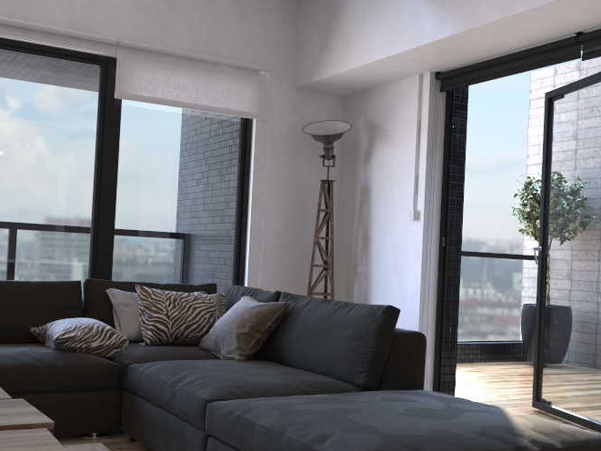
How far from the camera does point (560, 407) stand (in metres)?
4.84

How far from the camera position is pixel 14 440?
2.10 metres

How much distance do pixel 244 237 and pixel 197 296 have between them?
3.68 feet

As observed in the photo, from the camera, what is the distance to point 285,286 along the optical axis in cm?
553

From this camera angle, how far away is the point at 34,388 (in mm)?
3544

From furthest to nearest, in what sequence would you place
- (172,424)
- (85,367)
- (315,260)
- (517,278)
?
(517,278)
(315,260)
(85,367)
(172,424)

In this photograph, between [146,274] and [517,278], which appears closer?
[146,274]

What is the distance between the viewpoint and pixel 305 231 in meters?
5.62

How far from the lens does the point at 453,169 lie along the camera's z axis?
16.4ft

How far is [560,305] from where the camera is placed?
4.91 metres

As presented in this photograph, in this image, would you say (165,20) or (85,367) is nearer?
(85,367)

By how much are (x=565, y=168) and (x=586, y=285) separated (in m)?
0.78

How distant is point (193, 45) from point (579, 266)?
2780 millimetres

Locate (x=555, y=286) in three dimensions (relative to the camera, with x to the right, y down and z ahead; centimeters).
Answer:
(160, 38, 498)

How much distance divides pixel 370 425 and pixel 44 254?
3048mm

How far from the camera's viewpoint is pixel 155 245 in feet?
17.0

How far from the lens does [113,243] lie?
503cm

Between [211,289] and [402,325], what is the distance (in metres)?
1.21

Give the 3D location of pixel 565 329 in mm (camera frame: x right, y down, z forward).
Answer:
(1616, 633, 4835)

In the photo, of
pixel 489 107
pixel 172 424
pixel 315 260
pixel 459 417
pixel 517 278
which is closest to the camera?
pixel 459 417

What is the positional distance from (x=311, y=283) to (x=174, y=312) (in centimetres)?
135

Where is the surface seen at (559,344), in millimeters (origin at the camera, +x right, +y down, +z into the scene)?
(1596, 731, 4894)

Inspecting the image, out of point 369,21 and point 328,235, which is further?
point 328,235
